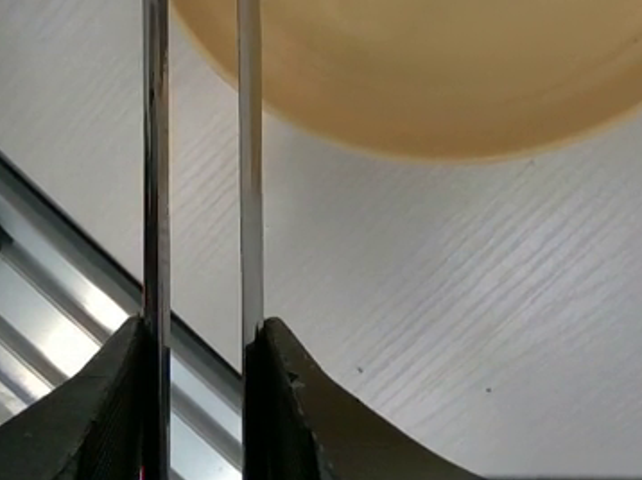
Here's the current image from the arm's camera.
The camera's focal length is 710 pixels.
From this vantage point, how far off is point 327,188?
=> It's roughly 25.1 centimetres from the lens.
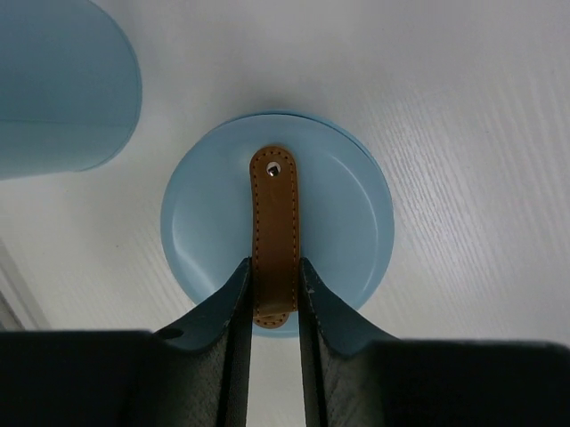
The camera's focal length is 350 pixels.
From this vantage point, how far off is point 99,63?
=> It's roughly 16.9 centimetres from the lens.
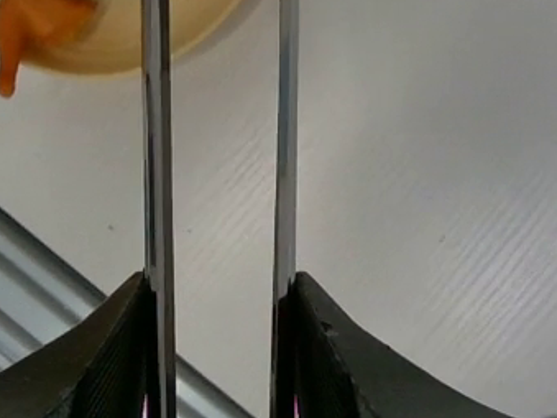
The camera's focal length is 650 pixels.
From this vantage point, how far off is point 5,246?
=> It's roughly 37.7 centimetres from the lens.
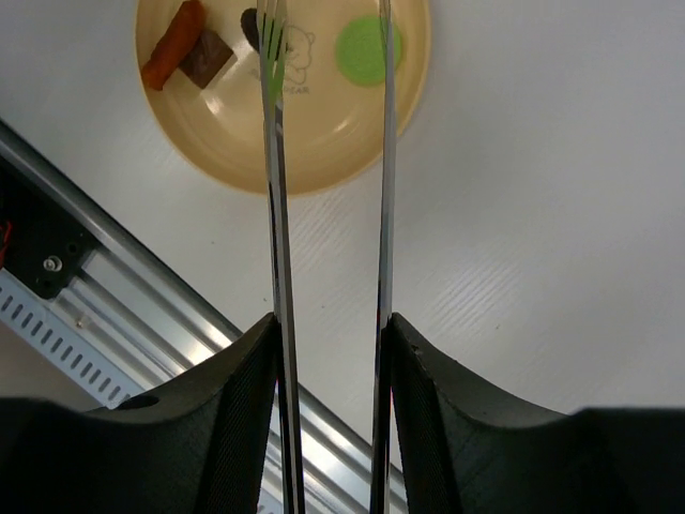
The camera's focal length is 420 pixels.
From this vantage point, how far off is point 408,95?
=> It's roughly 28.1 centimetres from the lens.
